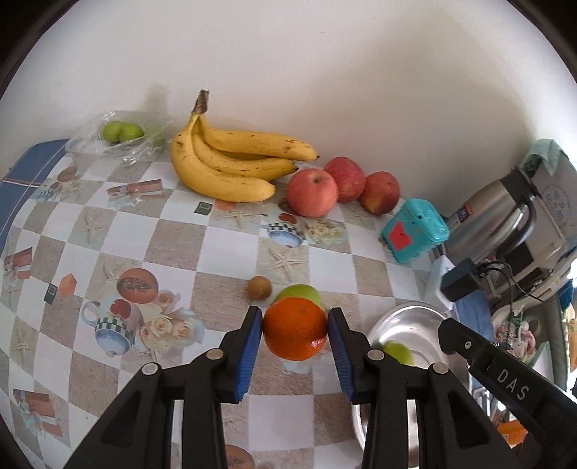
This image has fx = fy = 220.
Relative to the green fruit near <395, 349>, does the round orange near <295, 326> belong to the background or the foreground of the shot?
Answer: the foreground
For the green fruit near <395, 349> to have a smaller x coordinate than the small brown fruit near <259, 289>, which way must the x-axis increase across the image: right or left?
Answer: left
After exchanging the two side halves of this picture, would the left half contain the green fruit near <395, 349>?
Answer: yes
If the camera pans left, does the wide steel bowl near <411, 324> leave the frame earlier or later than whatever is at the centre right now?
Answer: earlier
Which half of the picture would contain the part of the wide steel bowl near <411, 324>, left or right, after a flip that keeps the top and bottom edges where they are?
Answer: left
